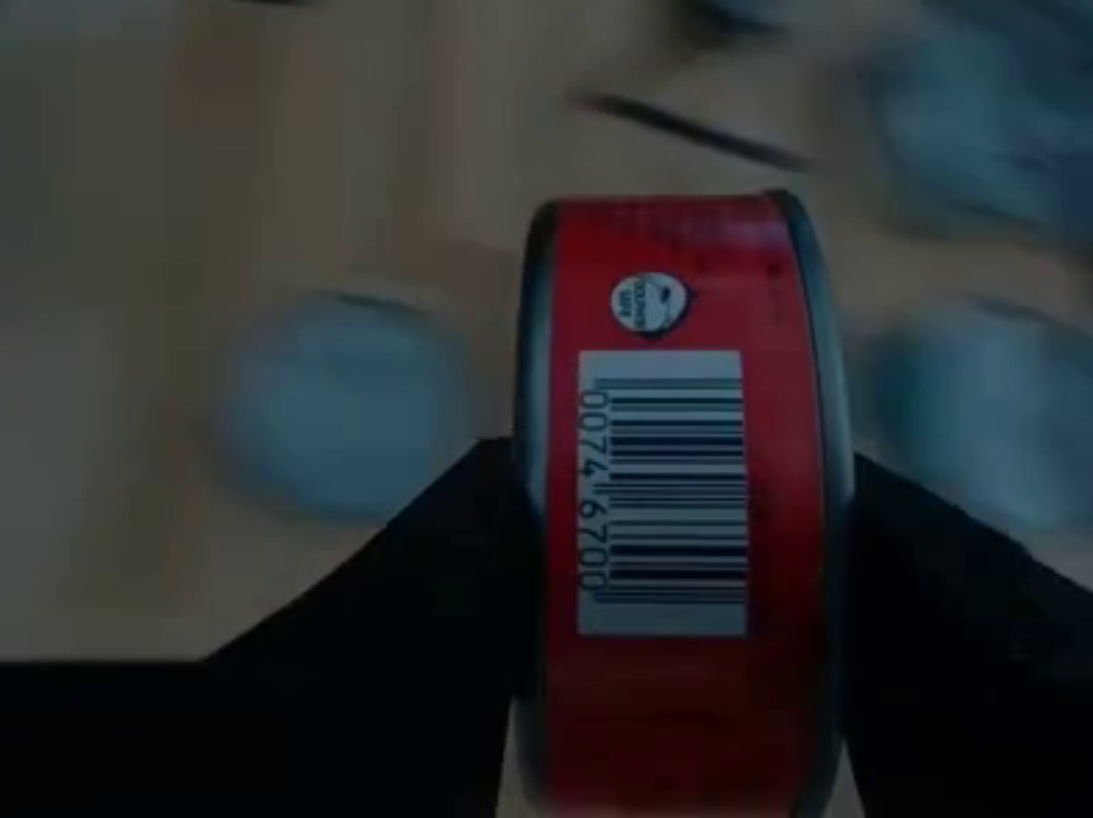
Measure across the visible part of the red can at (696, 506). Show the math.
Real size ≈ 3.0 cm
Opposite edges: (531, 510), (848, 503)
Size in the image = √((848 − 531)² + (510 − 503)²) = 317 px
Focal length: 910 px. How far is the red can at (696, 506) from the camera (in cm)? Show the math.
Distance = focal length × real size ÷ size in the image = 910 × 3.0 ÷ 317 = 8.6 cm
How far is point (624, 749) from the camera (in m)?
0.087
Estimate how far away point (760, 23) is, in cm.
55.8
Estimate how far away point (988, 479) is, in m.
0.297
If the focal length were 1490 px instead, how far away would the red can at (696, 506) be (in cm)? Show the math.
Distance = focal length × real size ÷ size in the image = 1490 × 3.0 ÷ 317 = 14.1 cm
